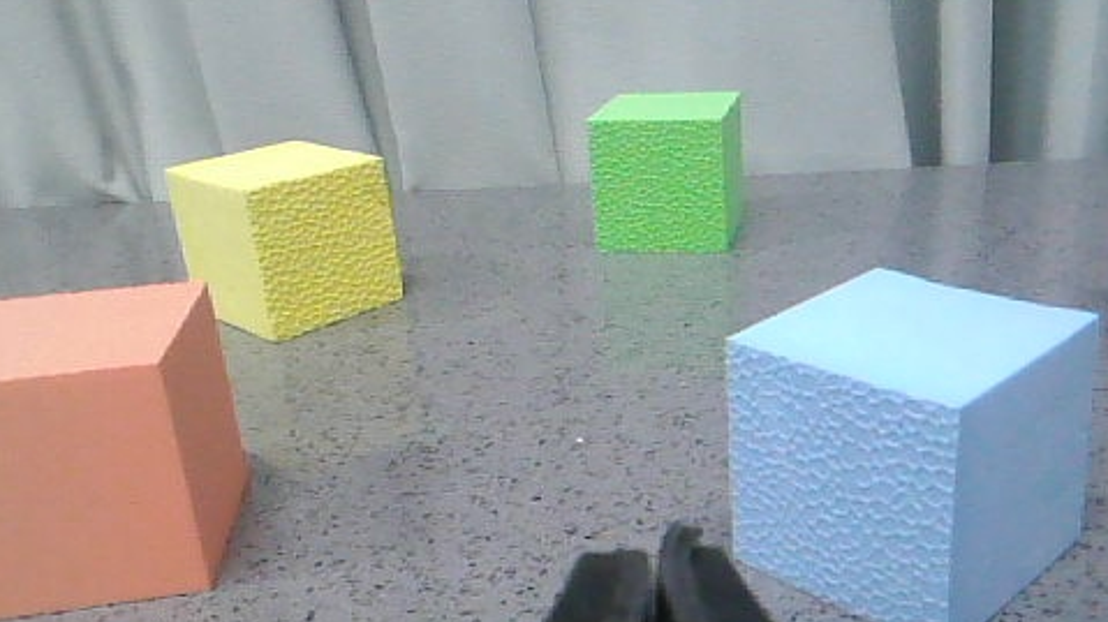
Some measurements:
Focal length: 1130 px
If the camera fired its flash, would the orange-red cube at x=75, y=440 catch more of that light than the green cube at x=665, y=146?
Yes

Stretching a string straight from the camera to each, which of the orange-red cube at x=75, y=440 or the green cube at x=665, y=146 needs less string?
The orange-red cube

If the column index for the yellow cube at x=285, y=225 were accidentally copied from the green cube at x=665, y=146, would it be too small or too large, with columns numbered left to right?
Too large

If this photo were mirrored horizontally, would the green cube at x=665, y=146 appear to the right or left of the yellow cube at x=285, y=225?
Left

